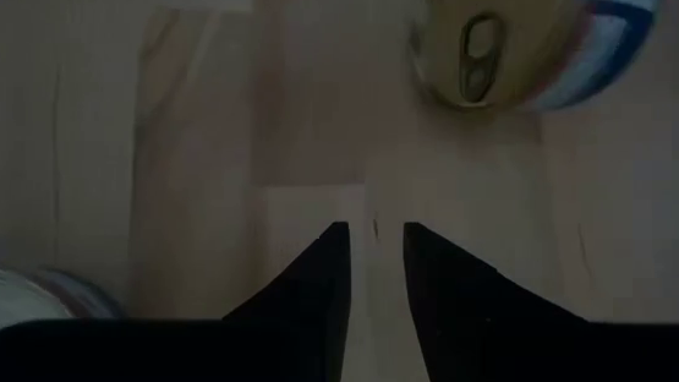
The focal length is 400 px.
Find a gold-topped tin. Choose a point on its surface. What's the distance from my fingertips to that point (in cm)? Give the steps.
Where the fingertips would meet: pixel (379, 235), depth ≈ 10.9 cm
Gold-topped tin: pixel (523, 31), depth ≈ 13.2 cm
Forward = object depth - fingertip depth = 13.2 - 10.9 = 2.3 cm
Right of the fingertips ≈ 5.1 cm
Down from the fingertips ≈ -6.4 cm
Total distance = √(forward² + right² + down²) = √(2.3² + 5.1² + (-6.4)²) = 8.5 cm
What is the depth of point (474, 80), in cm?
15.6
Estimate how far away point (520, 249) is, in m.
0.180
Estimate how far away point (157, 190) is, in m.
0.155
